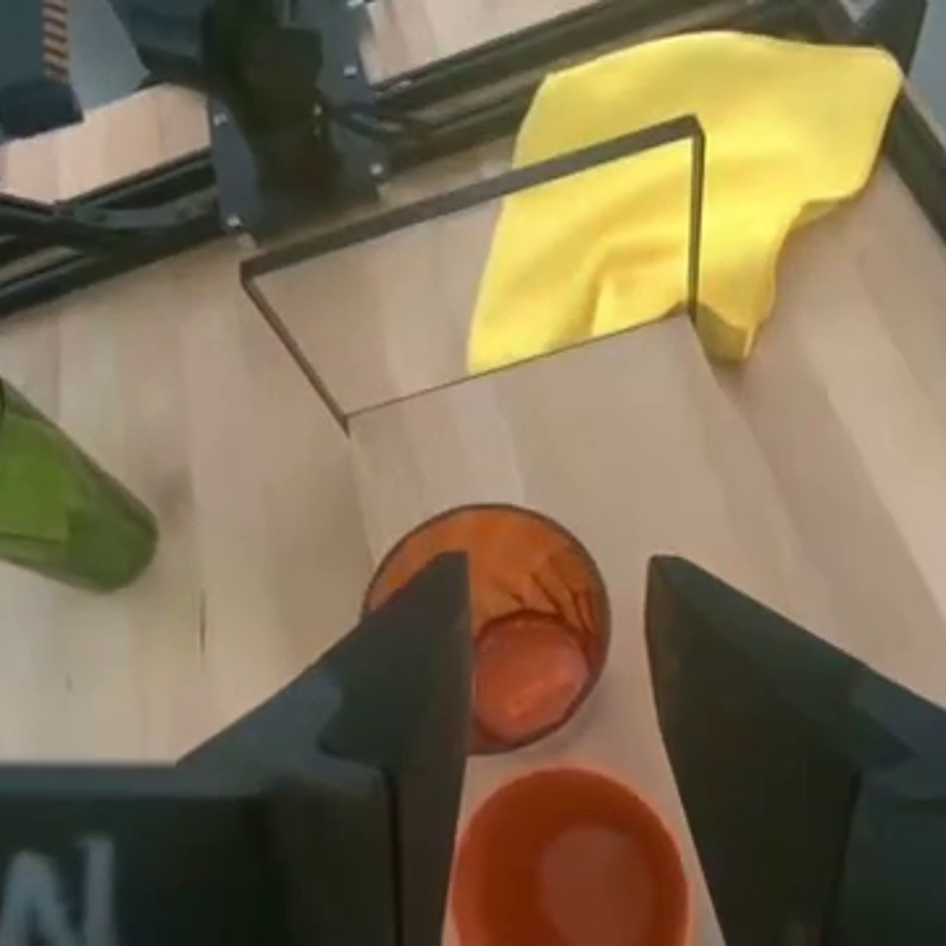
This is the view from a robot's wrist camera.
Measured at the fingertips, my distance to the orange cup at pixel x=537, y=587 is 0.271 m.
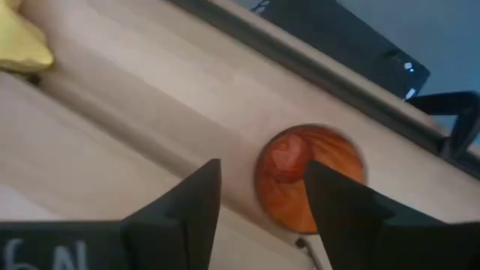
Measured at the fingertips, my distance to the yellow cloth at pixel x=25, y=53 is 0.315 m.
